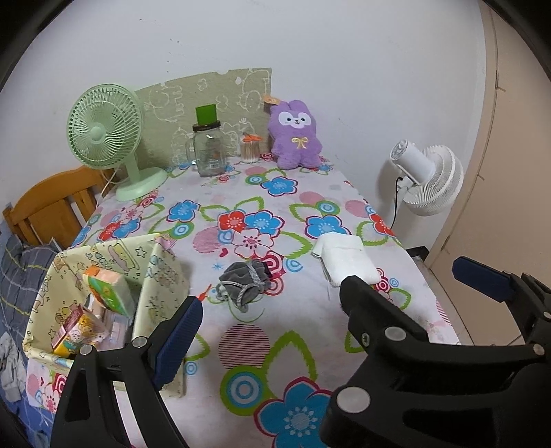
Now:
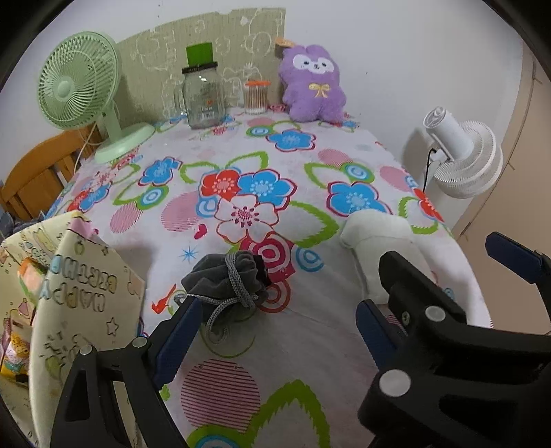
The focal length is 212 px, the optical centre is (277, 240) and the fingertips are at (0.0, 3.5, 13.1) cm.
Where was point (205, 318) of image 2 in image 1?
[234, 297]
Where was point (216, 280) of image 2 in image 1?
[241, 275]
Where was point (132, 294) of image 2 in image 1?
[185, 289]
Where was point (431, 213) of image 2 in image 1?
[383, 230]
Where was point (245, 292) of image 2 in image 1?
[258, 280]
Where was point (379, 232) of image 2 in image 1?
[336, 245]
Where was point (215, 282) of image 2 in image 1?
[241, 275]
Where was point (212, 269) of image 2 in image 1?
[238, 269]
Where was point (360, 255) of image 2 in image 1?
[325, 261]
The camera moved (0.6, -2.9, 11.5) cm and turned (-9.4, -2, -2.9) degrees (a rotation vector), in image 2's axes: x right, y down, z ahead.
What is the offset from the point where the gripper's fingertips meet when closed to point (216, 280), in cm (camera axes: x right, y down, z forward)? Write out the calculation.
Match in image 1: (241, 275)
Lens distortion: small
Without the rotation = (241, 275) rotated by (9.4, 2, 2.9) degrees = (248, 238)
Parallax in y = 238 - 280 = -42 px
Pixels from centre = 238 - 240 = -2 px
Depth = (focal length · move down - pixels from centre · move ahead) / parallax = (212 · (-2.9) - (-2) · 11.5) / (-42) = (-614.8 - (-23)) / (-42) = -591.8 / (-42) = 14.1 cm
Right of the camera ≈ -4.3 cm
Down from the camera ≈ 2.8 cm
Offset = (right, down, depth) - fingertips = (-4.3, 2.8, 14.1) - (0.0, 3.5, 13.1) = (-4.3, -0.7, 1.0) cm
Between the fingers? maybe
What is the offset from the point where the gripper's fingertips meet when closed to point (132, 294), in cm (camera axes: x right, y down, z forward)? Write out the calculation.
Match in image 1: (185, 289)
Lens distortion: too large to triangulate
Estimated depth ≈ 13.5 cm
Right of the camera ≈ -11.5 cm
Down from the camera ≈ 4.3 cm
Offset = (right, down, depth) - fingertips = (-11.5, 4.3, 13.5) - (0.0, 3.5, 13.1) = (-11.5, 0.8, 0.4) cm
Between the fingers? no
